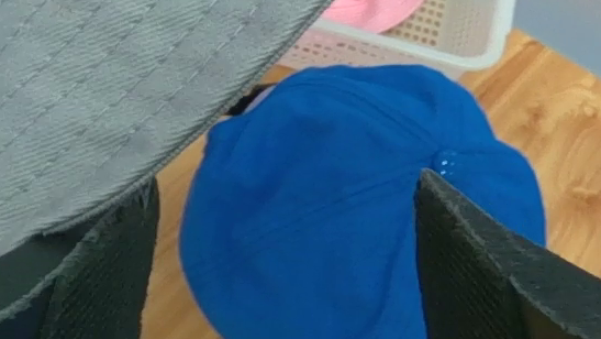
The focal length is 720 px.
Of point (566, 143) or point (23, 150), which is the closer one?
point (23, 150)

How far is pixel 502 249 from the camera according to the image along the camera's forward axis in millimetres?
102

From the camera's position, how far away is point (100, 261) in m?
0.104

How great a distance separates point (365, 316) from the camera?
0.340 m

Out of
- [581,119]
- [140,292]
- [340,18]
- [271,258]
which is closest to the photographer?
[140,292]

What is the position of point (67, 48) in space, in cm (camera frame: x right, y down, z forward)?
(-3.6, -1.9, 10.9)

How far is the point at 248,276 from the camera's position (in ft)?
1.159

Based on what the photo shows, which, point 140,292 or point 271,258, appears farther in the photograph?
point 271,258

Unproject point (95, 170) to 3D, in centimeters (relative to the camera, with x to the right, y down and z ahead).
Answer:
(-3.2, 0.0, 11.2)

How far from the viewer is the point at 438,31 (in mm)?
767

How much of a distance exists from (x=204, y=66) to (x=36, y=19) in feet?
0.094

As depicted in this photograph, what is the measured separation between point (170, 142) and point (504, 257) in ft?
0.168

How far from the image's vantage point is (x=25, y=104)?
11.3 centimetres

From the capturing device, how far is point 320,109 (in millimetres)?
350

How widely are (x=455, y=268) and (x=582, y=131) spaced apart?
0.659 meters

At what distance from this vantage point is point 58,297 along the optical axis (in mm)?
86

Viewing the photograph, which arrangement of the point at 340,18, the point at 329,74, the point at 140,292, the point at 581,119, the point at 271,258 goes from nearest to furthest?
the point at 140,292 → the point at 271,258 → the point at 329,74 → the point at 340,18 → the point at 581,119

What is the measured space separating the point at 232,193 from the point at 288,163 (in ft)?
0.111

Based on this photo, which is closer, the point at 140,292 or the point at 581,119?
the point at 140,292

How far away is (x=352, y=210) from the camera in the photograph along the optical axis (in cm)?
32.9

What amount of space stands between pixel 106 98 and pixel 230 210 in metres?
0.251

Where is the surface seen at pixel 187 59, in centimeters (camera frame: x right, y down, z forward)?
(-1.7, -1.7, 10.6)
